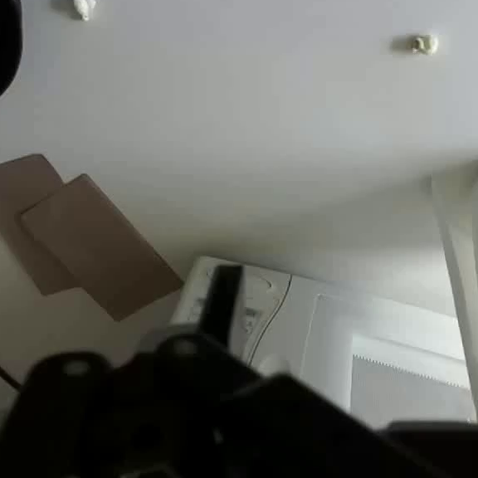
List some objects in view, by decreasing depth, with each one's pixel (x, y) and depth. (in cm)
brown paper sheet: [79, 224]; 63.9 cm
white plastic device: [379, 360]; 57.4 cm

